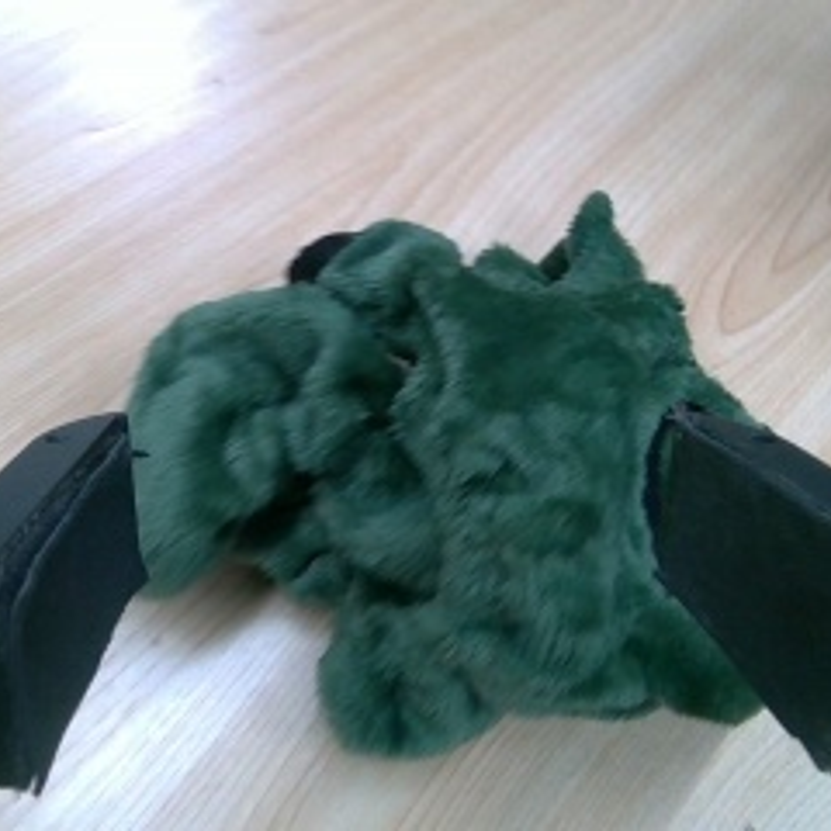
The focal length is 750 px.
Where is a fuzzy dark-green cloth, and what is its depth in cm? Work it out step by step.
Pixel: (396, 413)
Endpoints: (418, 227), (470, 740)
Size in pixels = √((470 − 418)² + (740 − 227)²) = 516 px
Real size ≈ 12.0 cm
Depth = focal length × real size ÷ size in pixels = 750 × 12.0 ÷ 516 = 17.4 cm
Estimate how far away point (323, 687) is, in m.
0.172
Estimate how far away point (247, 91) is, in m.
0.303
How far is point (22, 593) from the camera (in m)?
0.069
